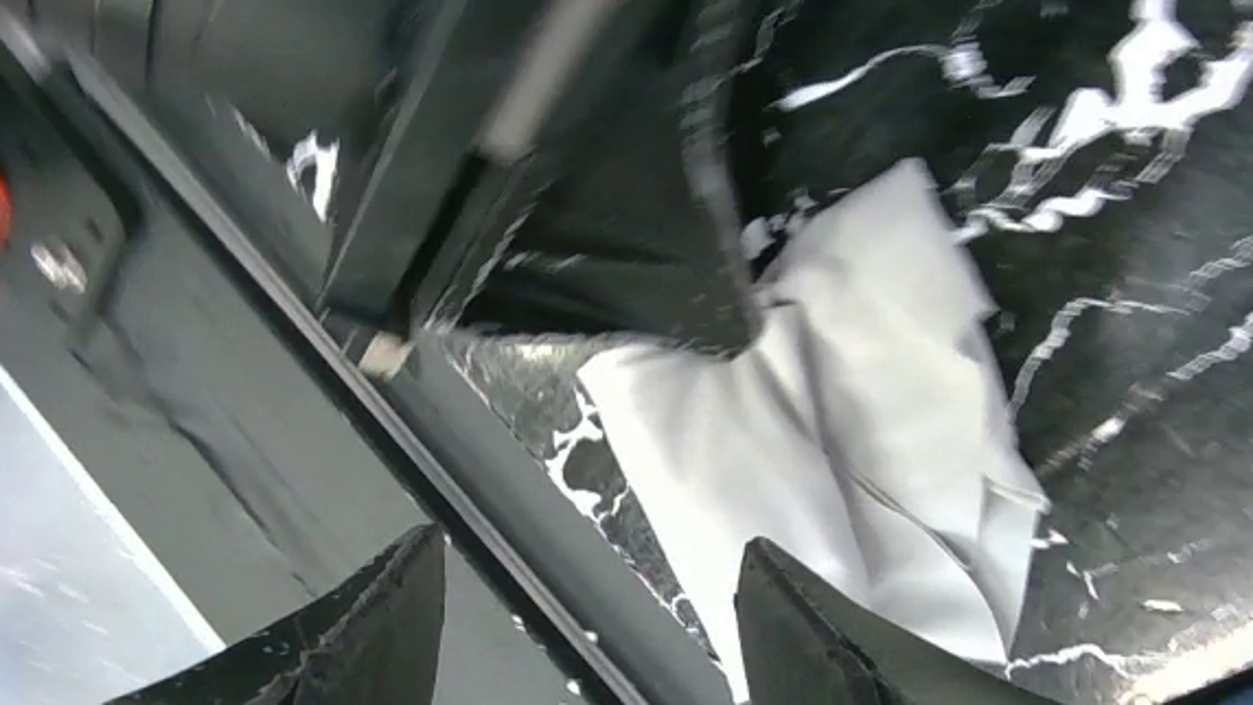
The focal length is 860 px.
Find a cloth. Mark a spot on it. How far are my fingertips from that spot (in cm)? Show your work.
Where the fingertips would meet: at (583, 554), depth ≈ 14.9 cm
Cloth: at (855, 443), depth ≈ 21.0 cm
Forward = object depth − fingertip depth = 21.0 − 14.9 = 6.1 cm
Right of the fingertips ≈ 6.6 cm
Down from the fingertips ≈ -1.9 cm
Straight-line distance = √(forward² + right² + down²) = √(6.1² + 6.6² + (-1.9)²) = 9.2 cm
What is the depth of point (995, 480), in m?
0.194
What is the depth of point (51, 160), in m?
0.306
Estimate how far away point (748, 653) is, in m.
0.137
